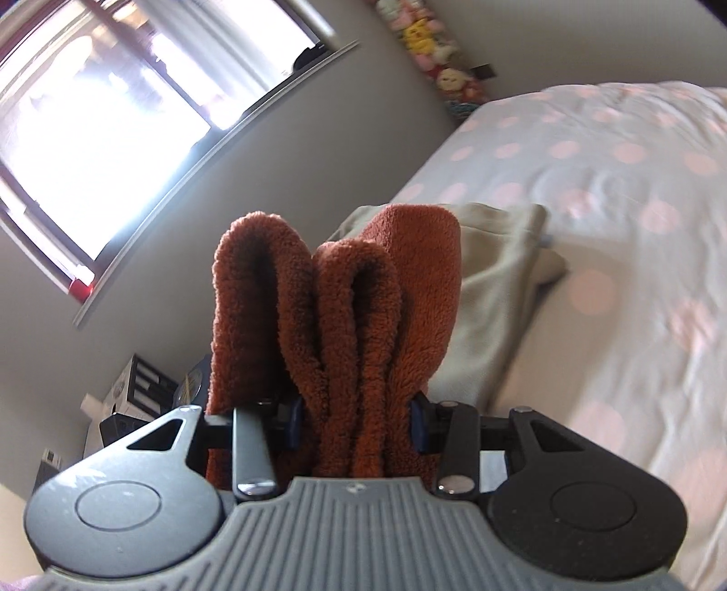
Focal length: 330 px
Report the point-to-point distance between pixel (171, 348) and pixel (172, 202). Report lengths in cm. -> Approximately 62.8cm
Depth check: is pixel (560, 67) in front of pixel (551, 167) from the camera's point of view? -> No
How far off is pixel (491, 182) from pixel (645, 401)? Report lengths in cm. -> Approximately 53.2cm
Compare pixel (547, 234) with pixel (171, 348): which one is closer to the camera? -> Pixel (547, 234)
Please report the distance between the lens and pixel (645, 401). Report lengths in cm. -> Approximately 25.3cm
